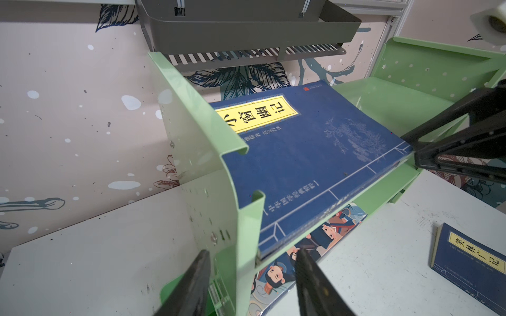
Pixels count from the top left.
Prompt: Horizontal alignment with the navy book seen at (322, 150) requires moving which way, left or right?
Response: Right.

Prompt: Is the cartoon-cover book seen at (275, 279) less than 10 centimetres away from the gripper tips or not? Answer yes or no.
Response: No.

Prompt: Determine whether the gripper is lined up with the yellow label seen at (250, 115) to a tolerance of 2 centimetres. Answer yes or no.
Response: No.

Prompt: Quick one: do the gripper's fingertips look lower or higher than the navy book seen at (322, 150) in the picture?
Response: Lower.

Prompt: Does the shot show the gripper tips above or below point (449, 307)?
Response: Above.

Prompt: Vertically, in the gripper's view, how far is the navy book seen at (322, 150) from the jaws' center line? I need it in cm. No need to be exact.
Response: 2 centimetres up.

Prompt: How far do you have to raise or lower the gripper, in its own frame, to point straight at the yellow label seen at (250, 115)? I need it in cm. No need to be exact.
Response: 4 centimetres up.

